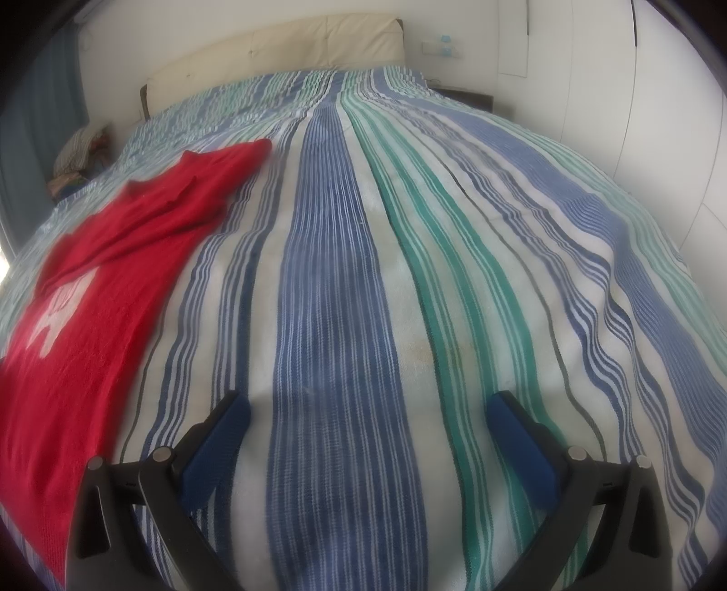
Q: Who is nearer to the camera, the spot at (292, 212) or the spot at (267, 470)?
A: The spot at (267, 470), it seems.
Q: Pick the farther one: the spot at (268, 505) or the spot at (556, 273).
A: The spot at (556, 273) lies farther out.
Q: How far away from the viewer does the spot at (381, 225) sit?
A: It's roughly 17.0 cm from the lens.
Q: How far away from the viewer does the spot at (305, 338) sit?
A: The camera is 11.8 cm from the spot at (305, 338).
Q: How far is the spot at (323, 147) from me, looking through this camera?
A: Roughly 27.6 cm from the viewpoint.
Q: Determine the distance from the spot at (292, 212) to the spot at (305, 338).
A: approx 11.6 cm
